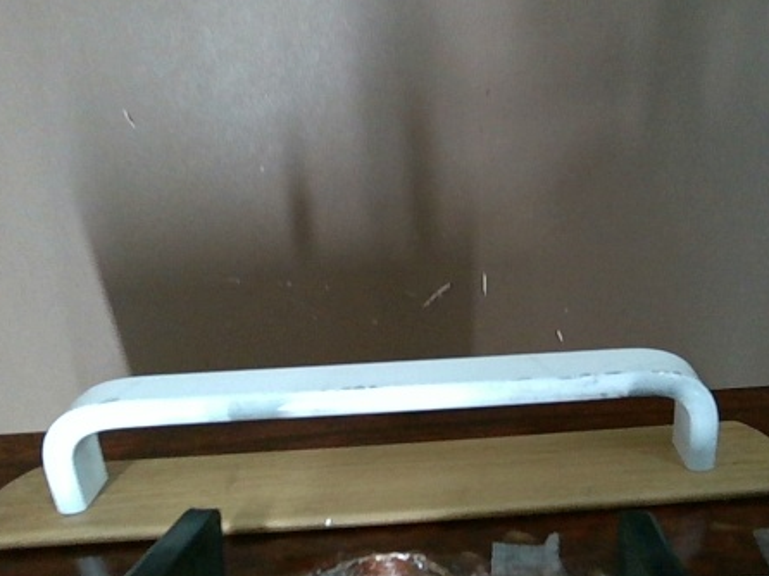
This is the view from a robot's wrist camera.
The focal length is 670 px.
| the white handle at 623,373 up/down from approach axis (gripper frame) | 4.0cm up |
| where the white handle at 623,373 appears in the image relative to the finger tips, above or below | above |
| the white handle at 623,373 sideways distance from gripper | 4.9cm right |
